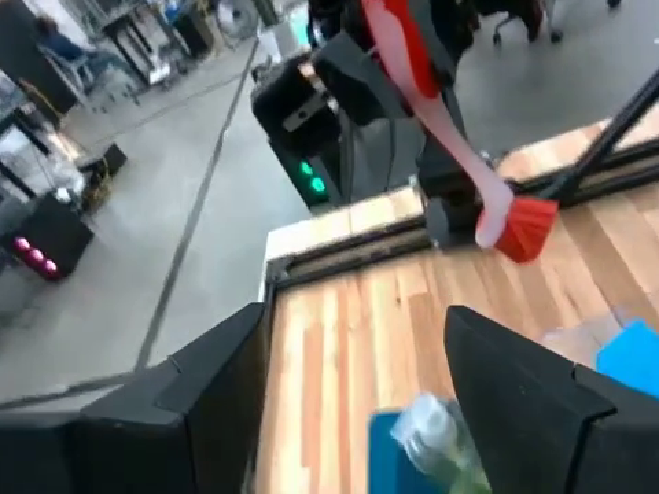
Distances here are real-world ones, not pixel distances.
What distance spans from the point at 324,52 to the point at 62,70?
206.70 inches

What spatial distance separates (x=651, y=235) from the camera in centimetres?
60.8

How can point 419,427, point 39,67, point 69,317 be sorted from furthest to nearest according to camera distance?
point 39,67 > point 69,317 > point 419,427

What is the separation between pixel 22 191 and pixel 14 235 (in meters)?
0.804

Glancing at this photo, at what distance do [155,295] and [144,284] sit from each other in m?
0.183

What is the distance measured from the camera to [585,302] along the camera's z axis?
1.913 ft

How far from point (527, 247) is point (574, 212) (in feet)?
1.527

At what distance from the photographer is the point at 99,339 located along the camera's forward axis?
8.394 feet

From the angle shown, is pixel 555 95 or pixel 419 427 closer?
pixel 419 427

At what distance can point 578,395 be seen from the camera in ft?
0.213

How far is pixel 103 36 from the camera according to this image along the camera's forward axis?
504.1 cm

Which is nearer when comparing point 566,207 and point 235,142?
point 566,207

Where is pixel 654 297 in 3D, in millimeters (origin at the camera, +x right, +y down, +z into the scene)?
(402, 62, 550)

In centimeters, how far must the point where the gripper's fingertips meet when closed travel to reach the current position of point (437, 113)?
16.7

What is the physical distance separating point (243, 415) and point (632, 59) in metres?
2.845

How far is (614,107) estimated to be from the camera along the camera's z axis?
2.078 m

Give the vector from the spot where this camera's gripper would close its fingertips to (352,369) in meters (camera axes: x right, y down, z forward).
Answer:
(0.025, 0.163, 0.553)

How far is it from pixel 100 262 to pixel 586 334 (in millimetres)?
3330

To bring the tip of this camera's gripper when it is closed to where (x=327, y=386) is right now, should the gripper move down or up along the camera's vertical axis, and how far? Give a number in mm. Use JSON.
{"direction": "down", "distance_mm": 188}

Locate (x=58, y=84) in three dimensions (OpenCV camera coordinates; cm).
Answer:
(-268.6, -161.0, 434.2)

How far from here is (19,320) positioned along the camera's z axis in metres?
3.123

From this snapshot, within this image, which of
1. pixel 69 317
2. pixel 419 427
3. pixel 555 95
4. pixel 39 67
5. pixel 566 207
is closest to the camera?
pixel 419 427

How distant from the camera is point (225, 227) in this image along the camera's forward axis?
9.297 ft

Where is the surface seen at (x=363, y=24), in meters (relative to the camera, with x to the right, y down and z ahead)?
(0.021, -0.140, 0.279)

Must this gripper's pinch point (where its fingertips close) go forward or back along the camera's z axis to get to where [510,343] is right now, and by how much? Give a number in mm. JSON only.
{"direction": "back", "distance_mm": 26}

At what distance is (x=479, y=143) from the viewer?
7.596ft

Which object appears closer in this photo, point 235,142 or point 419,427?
point 419,427
